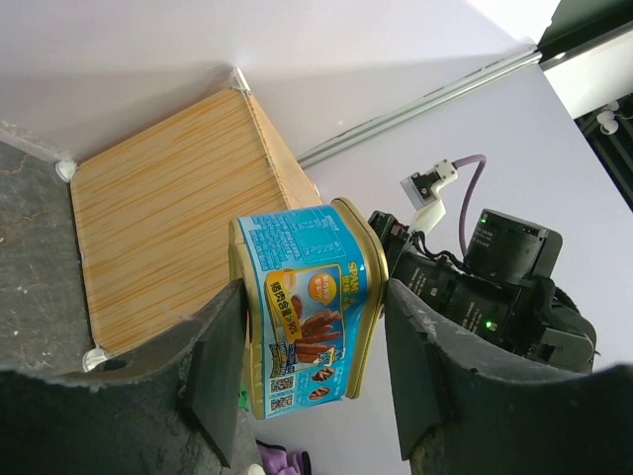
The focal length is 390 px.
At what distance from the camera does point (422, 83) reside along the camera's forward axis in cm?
87.3

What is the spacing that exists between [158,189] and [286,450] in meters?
0.618

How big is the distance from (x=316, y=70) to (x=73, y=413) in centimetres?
68.2

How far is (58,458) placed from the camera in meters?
0.044

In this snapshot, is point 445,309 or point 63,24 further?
point 63,24

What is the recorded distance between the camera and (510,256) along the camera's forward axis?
333 mm

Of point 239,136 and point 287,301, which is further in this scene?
point 239,136

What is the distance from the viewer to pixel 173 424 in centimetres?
6.9

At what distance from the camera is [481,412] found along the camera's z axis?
6.0 centimetres

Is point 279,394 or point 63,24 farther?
point 63,24

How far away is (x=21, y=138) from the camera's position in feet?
1.676

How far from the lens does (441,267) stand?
37.2cm

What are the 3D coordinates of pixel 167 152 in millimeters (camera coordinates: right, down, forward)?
(-223, -120, 552)

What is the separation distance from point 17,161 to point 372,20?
0.547m

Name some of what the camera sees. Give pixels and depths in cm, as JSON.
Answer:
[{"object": "blue-labelled rectangular tin", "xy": [308, 312], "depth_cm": 14.1}]

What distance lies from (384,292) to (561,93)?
1782 millimetres

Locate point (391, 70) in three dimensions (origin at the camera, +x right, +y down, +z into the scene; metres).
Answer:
(0.136, -0.330, 0.763)

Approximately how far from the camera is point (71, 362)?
45.3 cm
